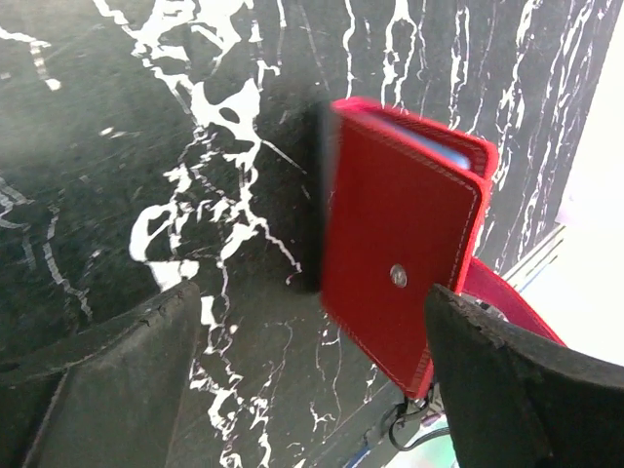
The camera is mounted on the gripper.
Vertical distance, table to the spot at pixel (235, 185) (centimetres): 0.0
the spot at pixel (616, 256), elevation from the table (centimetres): 7.8
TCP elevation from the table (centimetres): 4.3
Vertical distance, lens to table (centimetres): 13.0
